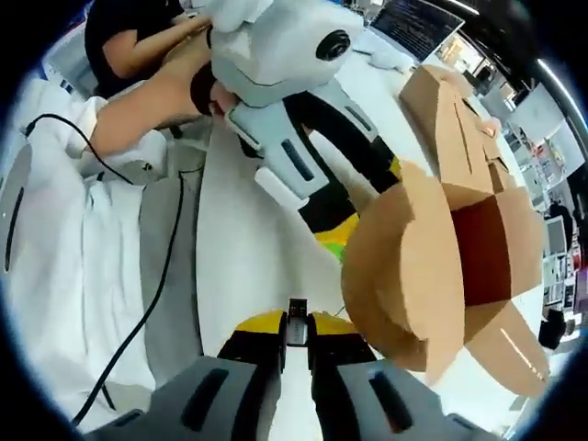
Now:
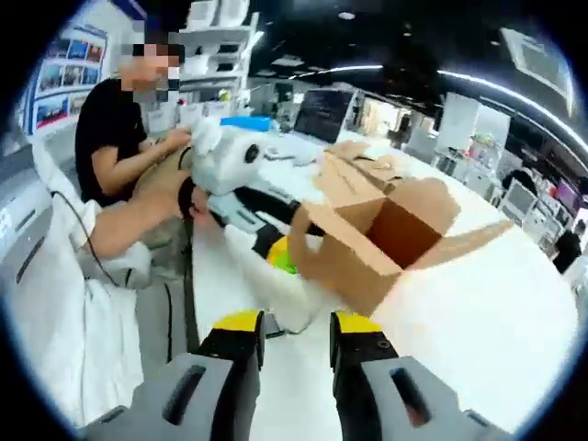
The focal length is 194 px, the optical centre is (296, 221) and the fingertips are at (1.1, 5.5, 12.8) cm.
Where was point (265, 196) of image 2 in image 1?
[337, 115]
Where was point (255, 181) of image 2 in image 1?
[327, 87]
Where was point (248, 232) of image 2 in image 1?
[296, 194]
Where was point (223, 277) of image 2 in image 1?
[245, 211]
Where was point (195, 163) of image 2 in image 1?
[215, 45]
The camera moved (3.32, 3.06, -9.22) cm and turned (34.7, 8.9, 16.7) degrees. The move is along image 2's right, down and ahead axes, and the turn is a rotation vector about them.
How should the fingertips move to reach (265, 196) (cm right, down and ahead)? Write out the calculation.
Same point in image 1: (337, 115)
Lens distortion: too large to triangulate
Estimated depth ≈ 24.1 cm
Right of the camera = (x - centre x) * depth / focal length = (265 - 296) * 24.1 / 194 = -3.9 cm
Down from the camera = (y - centre y) * depth / focal length = (196 - 221) * 24.1 / 194 = -3.1 cm
Offset = (right, down, depth) - fingertips = (-3.9, -3.1, 24.1) - (1.1, 5.5, 12.8) = (-5.0, -8.6, 11.3) cm
Would the fingertips close on that exact spot? no
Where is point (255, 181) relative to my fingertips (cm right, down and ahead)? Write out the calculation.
Same point in image 1: (327, 87)
Lens distortion: too large to triangulate
Estimated depth ≈ 24.8 cm
Right of the camera ≈ -5.4 cm
Down from the camera ≈ -5.3 cm
Offset = (right, down, depth) - fingertips = (-5.4, -5.3, 24.8) - (1.1, 5.5, 12.8) = (-6.5, -10.8, 12.0) cm
Would the fingertips close on that exact spot? no
